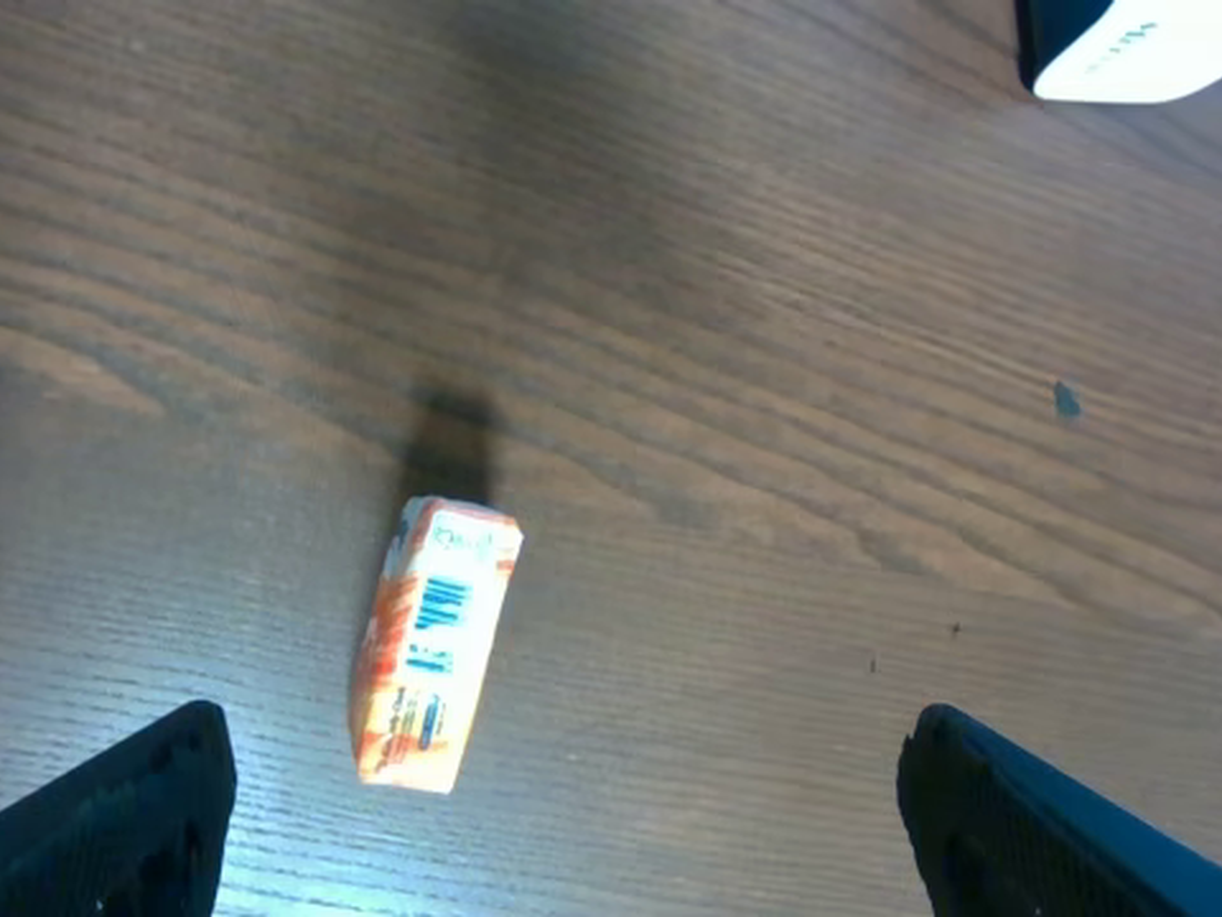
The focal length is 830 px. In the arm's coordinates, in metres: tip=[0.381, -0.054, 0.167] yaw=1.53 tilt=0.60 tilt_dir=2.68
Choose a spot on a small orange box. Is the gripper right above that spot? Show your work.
Small orange box: pixel (456, 546)
Going straight down, the gripper lands at: (427, 626)
Offset right in the picture ≈ 0.006 m
Offset up in the picture ≈ 0.021 m
Picture right, in the arm's axes = (cos(yaw), sin(yaw)) = (cos(1.53), sin(1.53)) = (0.041, 0.999)
Picture up, in the arm's axes = (-sin(yaw), cos(yaw)) = (-0.999, 0.041)
Move = offset right · picture right + offset up · picture up = 0.006 · (0.041, 0.999) + 0.021 · (-0.999, 0.041) = (-0.021, 0.007) m
New position = tip + move = (0.381, -0.054) + (-0.021, 0.007) = (0.360, -0.047) m
Length of the move = √((-0.021)² + 0.007²) = 0.022 m
Lined up (within 0.02 m)? 0.022 ≥ 0.02, so no
